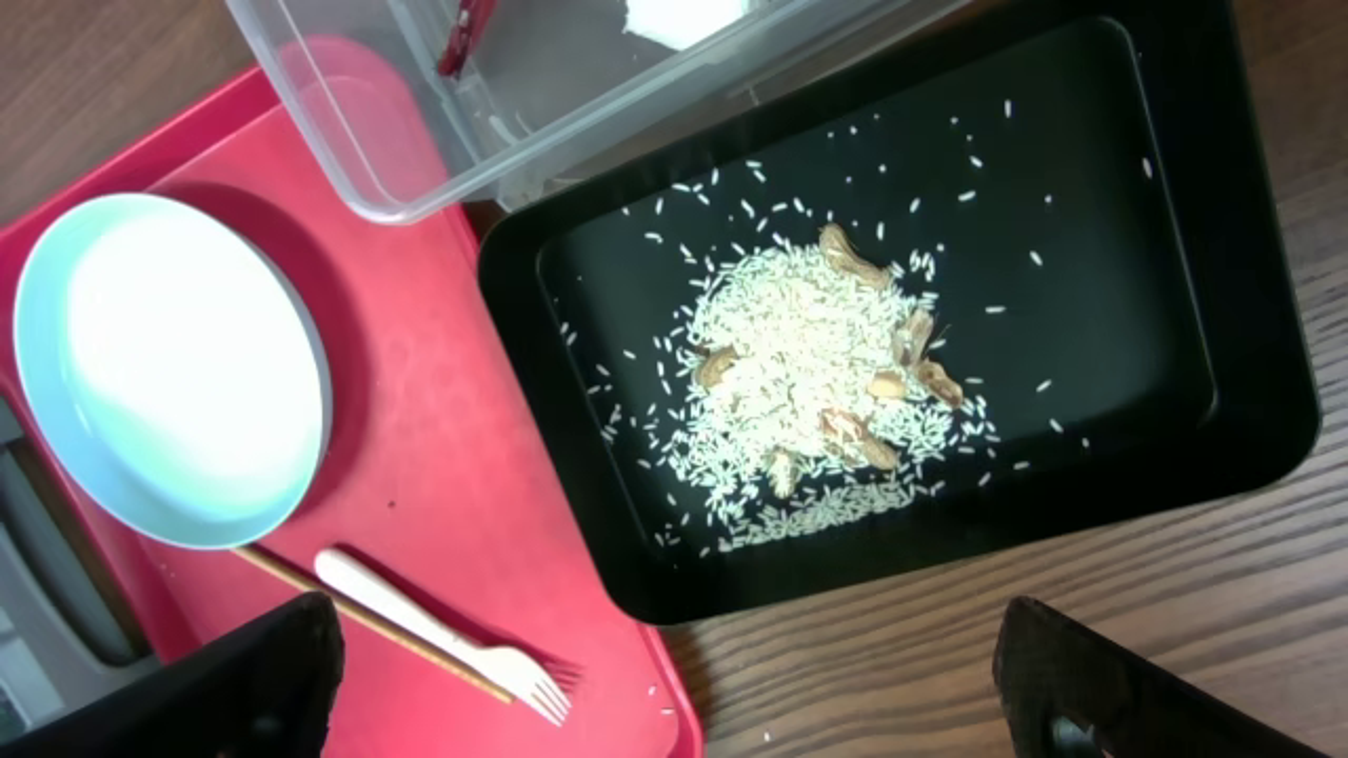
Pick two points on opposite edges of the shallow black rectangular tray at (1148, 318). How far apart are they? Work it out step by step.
True size ~ 27.3 cm
Opposite edges: (525, 389), (1273, 213)
Size in pixels = sqrt((1273 - 525)**2 + (389 - 213)**2) = 768 px
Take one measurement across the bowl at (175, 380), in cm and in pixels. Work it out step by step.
True size ~ 17.8 cm
Opposite edges: (40, 239), (300, 499)
Size in pixels = sqrt((300 - 40)**2 + (499 - 239)**2) = 368 px
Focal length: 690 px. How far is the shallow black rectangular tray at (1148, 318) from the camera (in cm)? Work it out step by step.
Depth = focal length * true size / size in pixels = 690 * 27.3 / 768 = 24.5 cm
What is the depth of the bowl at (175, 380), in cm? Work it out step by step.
Depth = focal length * true size / size in pixels = 690 * 17.8 / 368 = 33.4 cm
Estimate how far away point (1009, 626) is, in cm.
9.2
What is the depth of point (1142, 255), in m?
0.258
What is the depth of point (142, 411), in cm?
37.1
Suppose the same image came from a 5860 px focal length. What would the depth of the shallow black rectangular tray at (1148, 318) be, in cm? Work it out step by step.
Depth = focal length * true size / size in pixels = 5860 * 27.3 / 768 = 208.3 cm
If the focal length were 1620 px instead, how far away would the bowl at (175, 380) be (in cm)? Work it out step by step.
Depth = focal length * true size / size in pixels = 1620 * 17.8 / 368 = 78.4 cm
